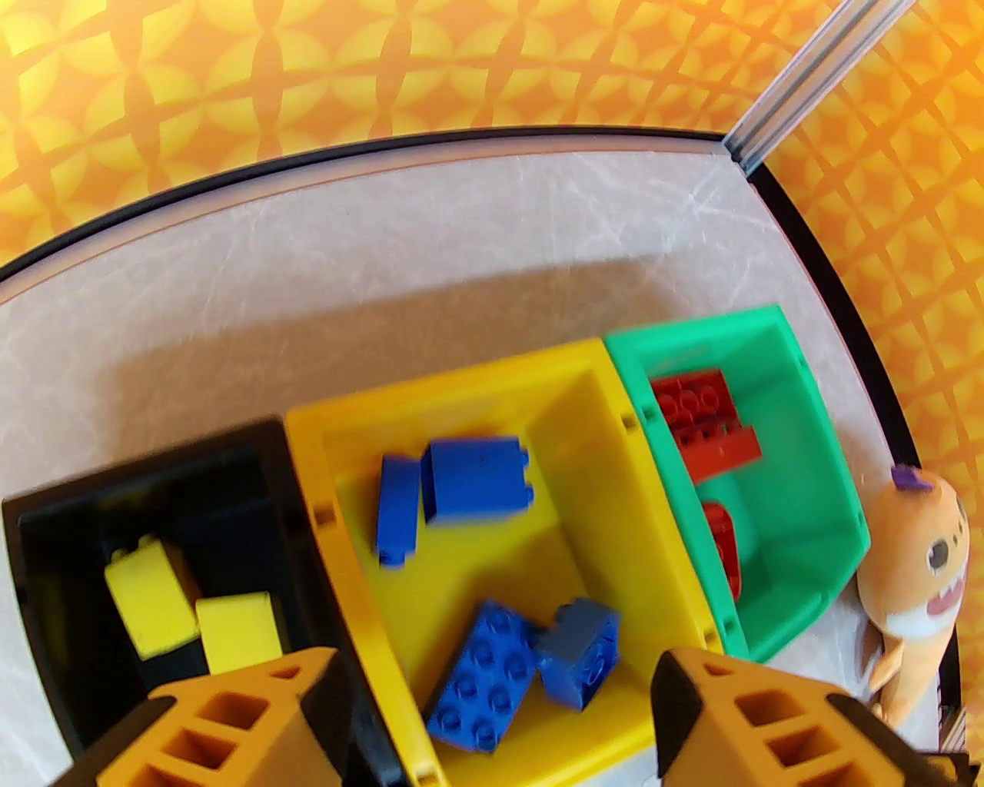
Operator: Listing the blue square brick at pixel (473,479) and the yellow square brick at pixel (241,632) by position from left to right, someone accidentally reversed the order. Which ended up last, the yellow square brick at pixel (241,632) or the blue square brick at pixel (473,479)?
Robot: the yellow square brick
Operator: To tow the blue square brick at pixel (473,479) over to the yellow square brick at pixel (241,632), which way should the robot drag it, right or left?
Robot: left
